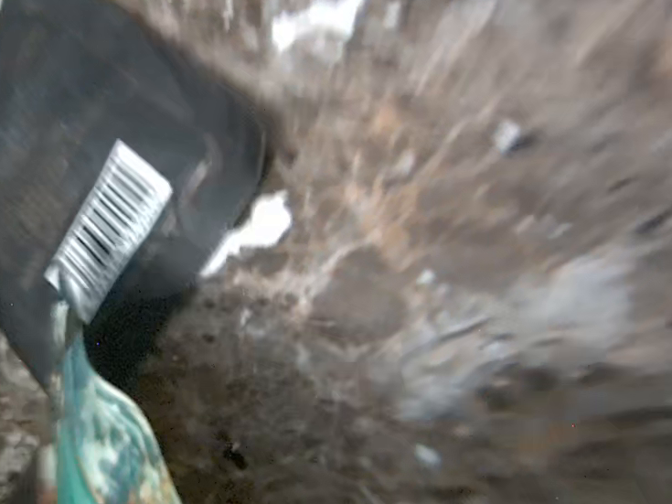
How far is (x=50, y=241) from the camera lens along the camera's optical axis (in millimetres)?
134

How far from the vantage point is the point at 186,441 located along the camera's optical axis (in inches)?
4.98

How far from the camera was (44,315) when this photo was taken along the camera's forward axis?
13.4 centimetres

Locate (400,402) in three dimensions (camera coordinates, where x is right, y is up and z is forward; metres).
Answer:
(0.010, -0.025, 0.118)

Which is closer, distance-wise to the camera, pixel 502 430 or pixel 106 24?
pixel 502 430

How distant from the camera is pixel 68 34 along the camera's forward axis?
0.458 ft

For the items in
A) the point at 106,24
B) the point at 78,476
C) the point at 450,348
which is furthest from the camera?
the point at 106,24

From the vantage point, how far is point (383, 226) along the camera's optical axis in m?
0.121

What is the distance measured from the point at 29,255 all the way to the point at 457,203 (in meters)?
0.093

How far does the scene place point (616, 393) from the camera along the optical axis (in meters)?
0.111

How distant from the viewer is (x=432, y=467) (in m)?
0.116

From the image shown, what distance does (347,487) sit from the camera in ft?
0.390

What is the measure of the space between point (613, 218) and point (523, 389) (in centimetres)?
2.8

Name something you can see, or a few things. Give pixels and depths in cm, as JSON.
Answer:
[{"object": "green tea bag", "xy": [110, 496], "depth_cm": 9.2}]

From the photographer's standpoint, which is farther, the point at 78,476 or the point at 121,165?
the point at 121,165

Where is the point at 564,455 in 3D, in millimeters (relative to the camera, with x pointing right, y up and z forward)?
(33, -29, 112)

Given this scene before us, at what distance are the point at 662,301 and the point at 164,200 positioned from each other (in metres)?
0.086

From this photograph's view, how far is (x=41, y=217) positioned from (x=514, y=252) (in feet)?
0.322
